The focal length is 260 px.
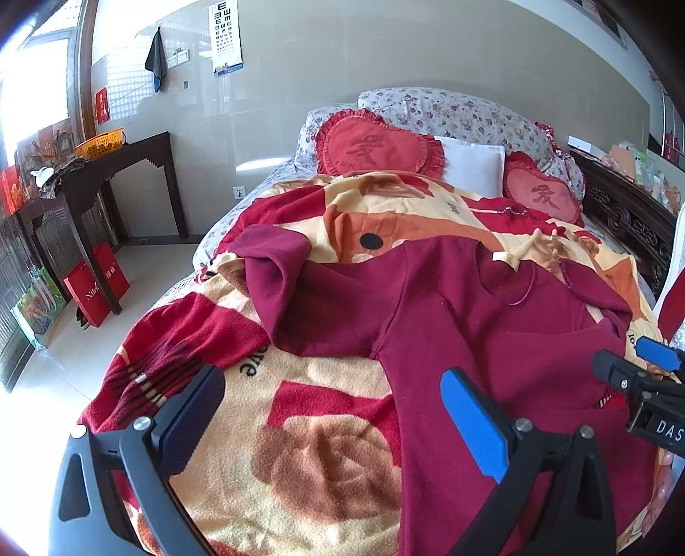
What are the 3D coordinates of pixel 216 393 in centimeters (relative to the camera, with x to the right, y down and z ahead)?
(-4.9, 4.3, 9.8)

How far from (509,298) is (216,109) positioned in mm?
1582

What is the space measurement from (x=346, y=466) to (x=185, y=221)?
1.879 meters

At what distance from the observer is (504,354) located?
0.746ft

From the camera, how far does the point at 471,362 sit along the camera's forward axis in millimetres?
215

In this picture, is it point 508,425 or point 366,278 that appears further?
point 366,278

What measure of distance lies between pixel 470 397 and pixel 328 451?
15.1cm

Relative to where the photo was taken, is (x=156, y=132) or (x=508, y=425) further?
(x=156, y=132)

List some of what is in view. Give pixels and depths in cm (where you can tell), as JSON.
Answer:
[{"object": "dark wooden side table", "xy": [106, 171]}, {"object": "patterned blanket", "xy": [326, 462], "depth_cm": 17.9}]

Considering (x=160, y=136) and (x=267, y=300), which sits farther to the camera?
(x=160, y=136)

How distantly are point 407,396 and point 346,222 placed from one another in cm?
27.5

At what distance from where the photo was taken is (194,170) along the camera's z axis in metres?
1.354

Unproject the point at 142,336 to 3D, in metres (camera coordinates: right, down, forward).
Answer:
(-0.226, 0.052, 0.252)

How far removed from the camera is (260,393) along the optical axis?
220mm

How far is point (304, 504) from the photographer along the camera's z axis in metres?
0.146

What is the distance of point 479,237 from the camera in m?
0.371

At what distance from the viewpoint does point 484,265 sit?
324mm

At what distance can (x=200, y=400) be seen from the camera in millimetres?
85
